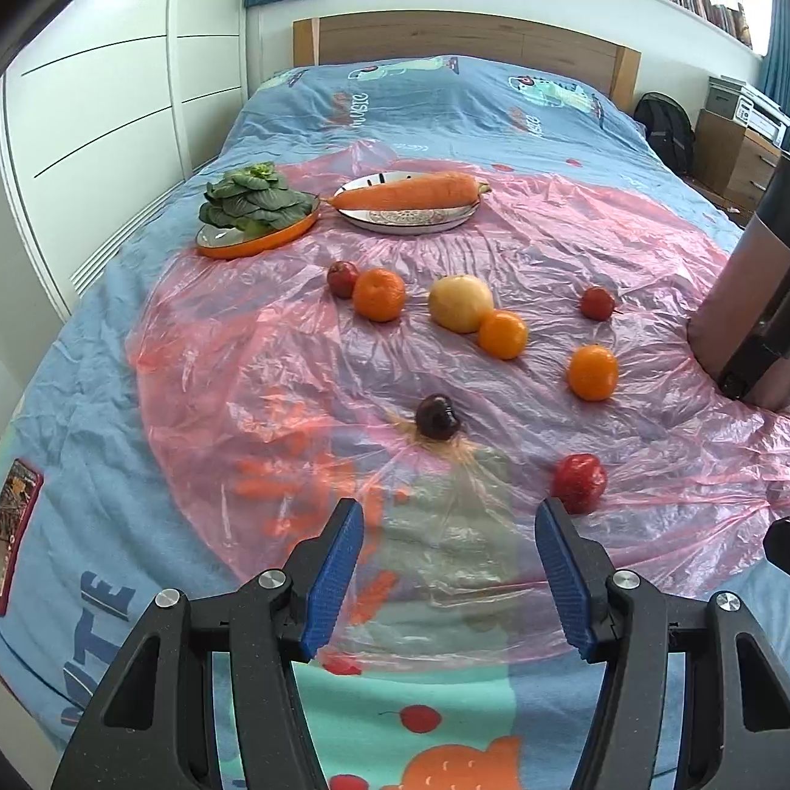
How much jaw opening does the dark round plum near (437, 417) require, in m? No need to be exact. I'd say 0.03 meters.
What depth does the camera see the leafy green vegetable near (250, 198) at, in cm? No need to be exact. 34 centimeters or so.
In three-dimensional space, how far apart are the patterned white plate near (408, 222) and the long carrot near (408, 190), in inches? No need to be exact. Close to 2 inches.
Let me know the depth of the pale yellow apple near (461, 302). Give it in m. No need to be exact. 0.28 meters from the camera.
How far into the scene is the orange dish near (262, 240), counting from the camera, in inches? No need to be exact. Around 14 inches.
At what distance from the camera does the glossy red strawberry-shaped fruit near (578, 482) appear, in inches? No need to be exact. 8 inches, roughly.
